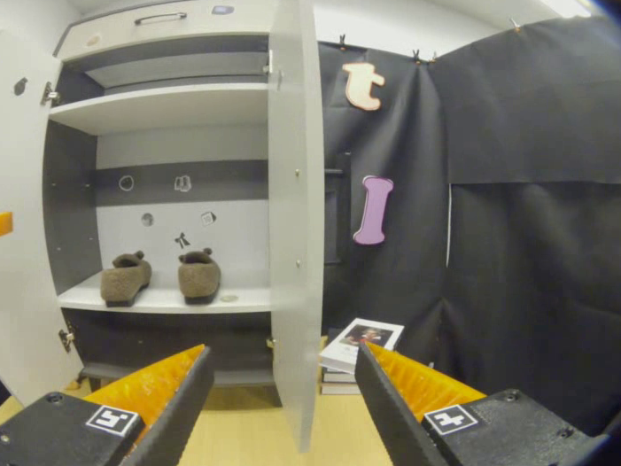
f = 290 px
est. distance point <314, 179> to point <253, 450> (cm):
57.3
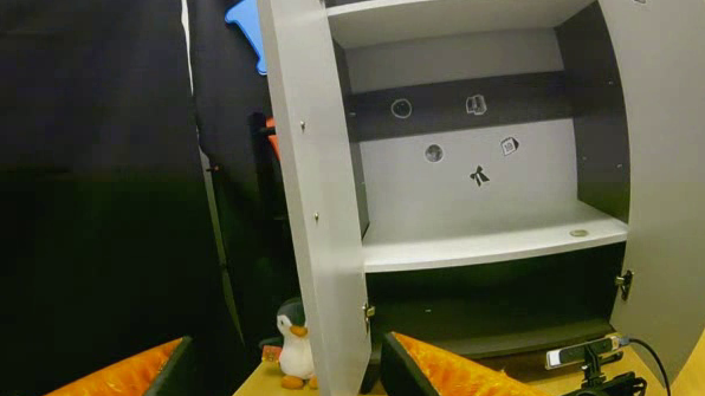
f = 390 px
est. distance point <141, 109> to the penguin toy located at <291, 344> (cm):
76.3
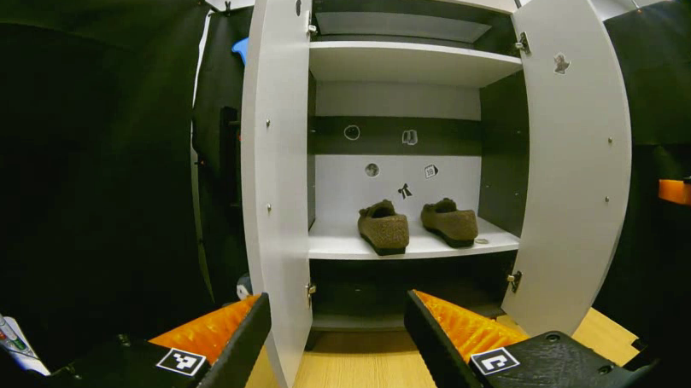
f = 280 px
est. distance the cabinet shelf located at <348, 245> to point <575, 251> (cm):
42.0
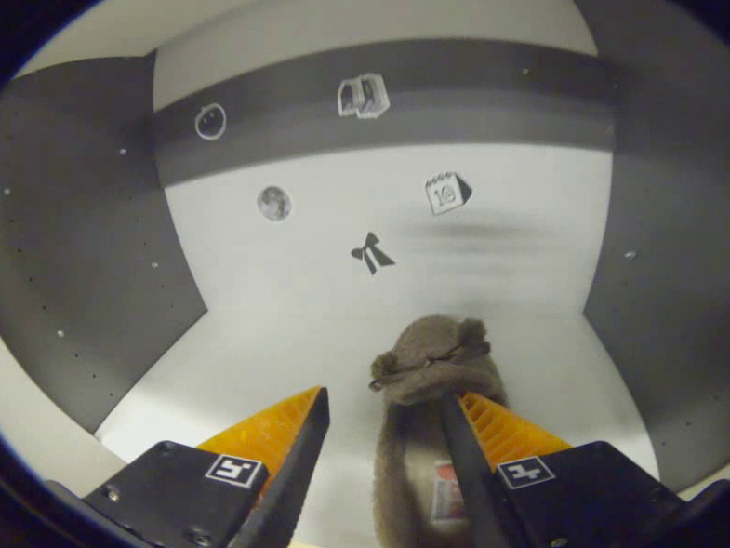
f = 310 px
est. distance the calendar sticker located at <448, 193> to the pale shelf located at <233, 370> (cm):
29.0
